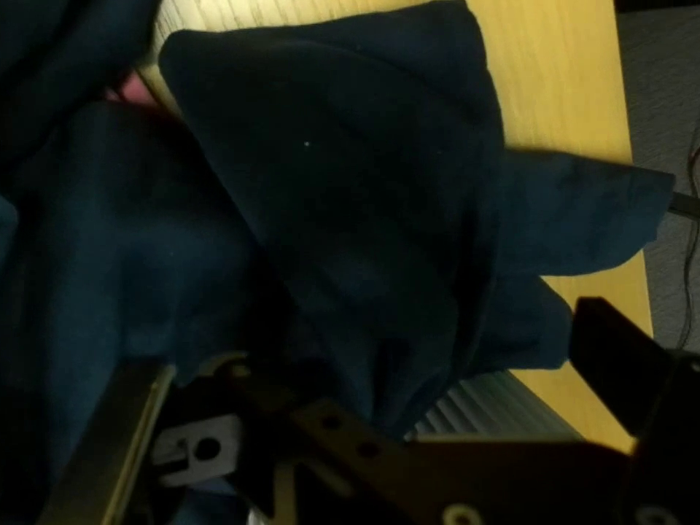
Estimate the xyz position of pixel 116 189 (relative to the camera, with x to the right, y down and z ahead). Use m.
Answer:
(-0.069, -0.022, 0.157)

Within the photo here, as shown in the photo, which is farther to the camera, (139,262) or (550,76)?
(550,76)

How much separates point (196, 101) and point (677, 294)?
4.744 feet

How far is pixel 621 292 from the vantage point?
11.57 inches

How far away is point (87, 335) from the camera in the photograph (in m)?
0.149

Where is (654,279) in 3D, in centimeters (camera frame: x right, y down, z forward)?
(72.9, 4.1, 129.7)

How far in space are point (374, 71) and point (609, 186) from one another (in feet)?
0.424

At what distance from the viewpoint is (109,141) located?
0.535 ft

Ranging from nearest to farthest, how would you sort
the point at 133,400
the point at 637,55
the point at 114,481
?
the point at 114,481
the point at 133,400
the point at 637,55

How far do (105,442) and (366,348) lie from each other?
8.1cm

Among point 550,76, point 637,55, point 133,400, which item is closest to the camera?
point 133,400

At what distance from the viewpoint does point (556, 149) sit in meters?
0.252

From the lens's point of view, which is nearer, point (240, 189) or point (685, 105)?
point (240, 189)

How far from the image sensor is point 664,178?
255 millimetres

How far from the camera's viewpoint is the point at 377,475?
0.078 m

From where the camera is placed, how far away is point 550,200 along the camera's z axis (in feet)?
0.793

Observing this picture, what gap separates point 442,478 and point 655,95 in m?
1.286

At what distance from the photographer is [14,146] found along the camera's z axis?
16.6cm

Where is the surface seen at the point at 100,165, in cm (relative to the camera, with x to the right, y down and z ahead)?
(-7.4, -2.9, 15.9)

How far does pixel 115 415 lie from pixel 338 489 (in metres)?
0.043

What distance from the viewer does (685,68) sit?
1126 mm

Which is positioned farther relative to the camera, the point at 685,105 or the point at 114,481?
the point at 685,105

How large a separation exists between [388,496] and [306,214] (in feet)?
0.337
